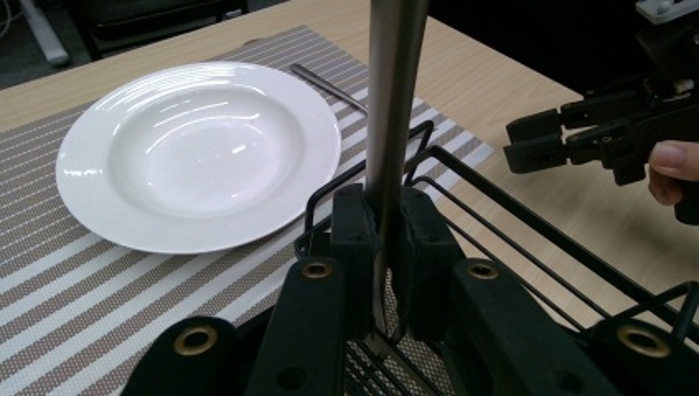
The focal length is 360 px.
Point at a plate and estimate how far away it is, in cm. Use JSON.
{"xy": [197, 159], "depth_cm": 30.3}
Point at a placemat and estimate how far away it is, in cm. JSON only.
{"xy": [96, 294], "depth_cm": 23.3}
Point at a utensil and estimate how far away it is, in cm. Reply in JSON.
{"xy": [333, 91], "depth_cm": 38.3}
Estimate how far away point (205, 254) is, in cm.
25.8
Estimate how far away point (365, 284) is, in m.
0.08
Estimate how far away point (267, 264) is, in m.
0.26
